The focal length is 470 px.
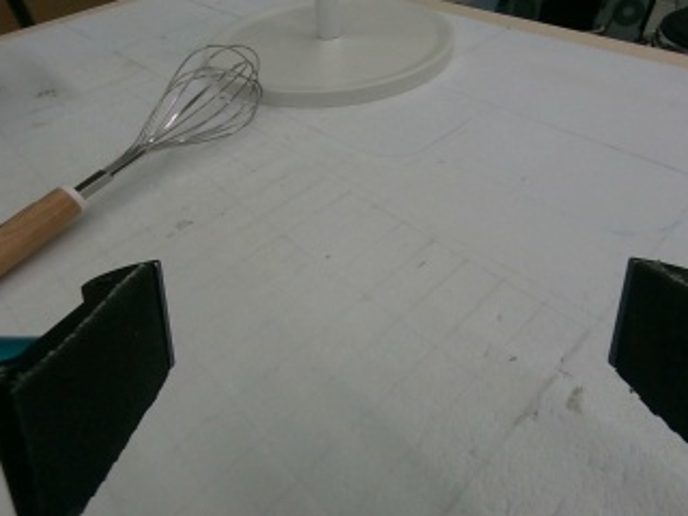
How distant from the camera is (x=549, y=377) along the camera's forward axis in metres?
0.160

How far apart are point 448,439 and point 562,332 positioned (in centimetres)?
6.2

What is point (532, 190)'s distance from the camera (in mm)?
236

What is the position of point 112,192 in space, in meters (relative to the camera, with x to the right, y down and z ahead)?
(-0.135, -0.038, 0.271)

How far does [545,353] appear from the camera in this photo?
0.167 metres

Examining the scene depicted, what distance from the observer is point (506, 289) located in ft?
0.626

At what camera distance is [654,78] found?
31.1cm

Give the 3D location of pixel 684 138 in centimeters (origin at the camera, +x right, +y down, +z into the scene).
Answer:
(18.7, -6.5, 25.6)

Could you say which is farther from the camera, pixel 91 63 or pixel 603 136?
pixel 91 63

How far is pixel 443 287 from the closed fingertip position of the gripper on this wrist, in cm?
9.0

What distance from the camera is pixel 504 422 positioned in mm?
151

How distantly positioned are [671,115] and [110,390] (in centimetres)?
32.4

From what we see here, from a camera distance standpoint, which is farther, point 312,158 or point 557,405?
point 312,158

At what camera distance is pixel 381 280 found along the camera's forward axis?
0.202 meters

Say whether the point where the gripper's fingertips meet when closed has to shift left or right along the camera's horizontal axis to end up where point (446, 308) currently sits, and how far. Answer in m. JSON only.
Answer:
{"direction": "right", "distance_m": 0.033}

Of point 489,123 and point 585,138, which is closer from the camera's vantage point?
point 585,138

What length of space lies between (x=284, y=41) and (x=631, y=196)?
29.5 centimetres

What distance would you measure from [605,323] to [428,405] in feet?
0.245

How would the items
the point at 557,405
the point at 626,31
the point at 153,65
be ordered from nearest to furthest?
the point at 557,405, the point at 153,65, the point at 626,31

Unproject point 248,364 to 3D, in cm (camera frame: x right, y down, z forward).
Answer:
(-3.6, 4.0, 17.7)

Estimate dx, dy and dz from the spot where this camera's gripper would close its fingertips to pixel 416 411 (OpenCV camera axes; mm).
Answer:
(17, 43, 44)

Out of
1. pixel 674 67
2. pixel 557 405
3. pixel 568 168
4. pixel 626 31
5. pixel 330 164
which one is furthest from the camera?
pixel 626 31

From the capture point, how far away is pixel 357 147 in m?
0.283

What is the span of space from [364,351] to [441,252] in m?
0.063

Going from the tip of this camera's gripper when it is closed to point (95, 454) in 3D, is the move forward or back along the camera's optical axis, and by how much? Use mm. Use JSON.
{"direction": "back", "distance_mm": 48}

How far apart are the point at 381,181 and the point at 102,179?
6.09 inches

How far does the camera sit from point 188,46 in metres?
0.438
